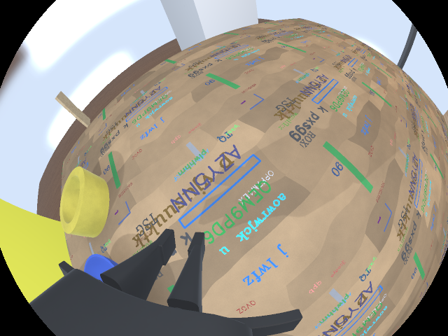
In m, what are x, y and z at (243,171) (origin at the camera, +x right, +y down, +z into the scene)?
(0.020, 0.004, 0.151)

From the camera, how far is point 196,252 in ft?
0.253

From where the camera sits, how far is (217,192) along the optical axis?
0.147 meters

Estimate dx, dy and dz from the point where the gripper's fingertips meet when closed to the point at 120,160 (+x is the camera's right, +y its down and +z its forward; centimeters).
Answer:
(-13.6, -7.0, 9.0)

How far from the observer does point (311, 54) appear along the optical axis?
0.234 m

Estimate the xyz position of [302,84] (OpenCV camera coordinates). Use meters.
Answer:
(0.129, -0.137, 0.191)

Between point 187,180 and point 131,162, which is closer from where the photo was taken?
point 187,180

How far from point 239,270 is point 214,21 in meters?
1.339

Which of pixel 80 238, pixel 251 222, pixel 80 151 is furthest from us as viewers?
pixel 80 151

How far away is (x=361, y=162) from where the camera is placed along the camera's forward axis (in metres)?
0.125

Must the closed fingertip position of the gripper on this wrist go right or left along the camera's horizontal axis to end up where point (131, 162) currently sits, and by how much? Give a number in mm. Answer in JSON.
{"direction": "left", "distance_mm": 104}

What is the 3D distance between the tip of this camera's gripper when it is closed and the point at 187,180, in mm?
69

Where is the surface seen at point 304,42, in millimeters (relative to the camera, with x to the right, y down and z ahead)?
(230, -360, 269)

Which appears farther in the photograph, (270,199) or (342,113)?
(342,113)

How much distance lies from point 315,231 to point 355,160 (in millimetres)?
101

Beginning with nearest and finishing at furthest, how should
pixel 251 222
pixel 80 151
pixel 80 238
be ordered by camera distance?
pixel 251 222
pixel 80 238
pixel 80 151

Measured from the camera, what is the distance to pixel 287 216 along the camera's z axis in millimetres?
125

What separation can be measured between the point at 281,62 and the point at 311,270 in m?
0.332

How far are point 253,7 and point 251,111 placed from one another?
1.472 meters

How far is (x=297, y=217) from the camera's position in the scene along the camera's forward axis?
122mm

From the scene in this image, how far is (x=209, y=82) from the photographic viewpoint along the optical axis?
0.230 meters

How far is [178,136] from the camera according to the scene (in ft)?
0.619

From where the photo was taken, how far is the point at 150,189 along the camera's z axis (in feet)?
0.539

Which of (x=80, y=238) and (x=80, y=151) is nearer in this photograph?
(x=80, y=238)

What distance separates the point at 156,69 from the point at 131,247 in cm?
42.1

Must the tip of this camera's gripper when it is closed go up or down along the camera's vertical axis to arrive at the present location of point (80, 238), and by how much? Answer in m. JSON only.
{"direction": "down", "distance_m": 0.069}

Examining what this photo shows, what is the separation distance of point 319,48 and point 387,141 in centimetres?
31.6
